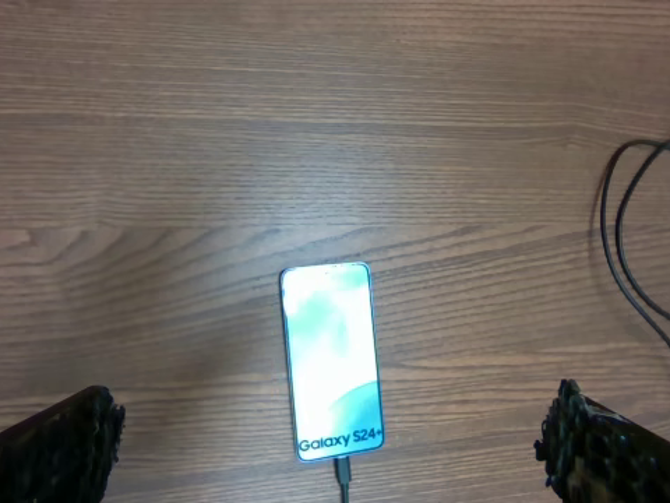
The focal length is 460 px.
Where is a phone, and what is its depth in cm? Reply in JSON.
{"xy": [327, 291], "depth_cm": 37.8}
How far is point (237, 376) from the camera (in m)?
0.365
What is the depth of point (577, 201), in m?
0.453
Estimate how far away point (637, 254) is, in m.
0.468
